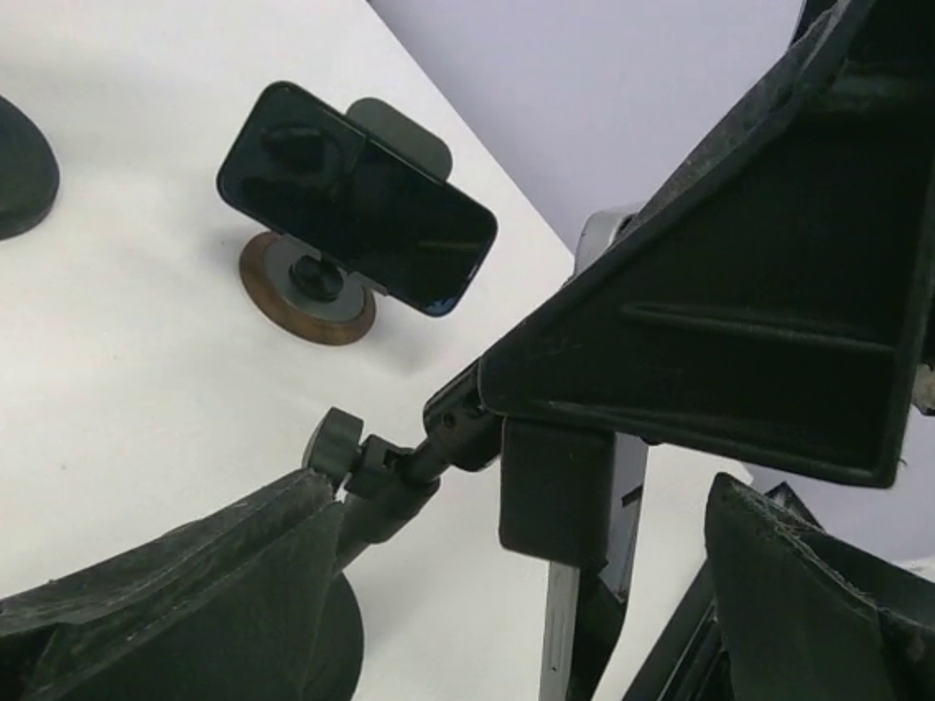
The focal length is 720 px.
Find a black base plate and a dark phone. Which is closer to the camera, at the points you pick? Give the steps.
Black base plate: pixel (333, 670), depth ≈ 32.6 cm
Dark phone: pixel (313, 180), depth ≈ 39.5 cm
Comparison: 32.6 < 39.5
Answer: black base plate
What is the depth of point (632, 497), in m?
0.17
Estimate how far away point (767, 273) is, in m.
0.13
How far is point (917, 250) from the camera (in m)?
0.11
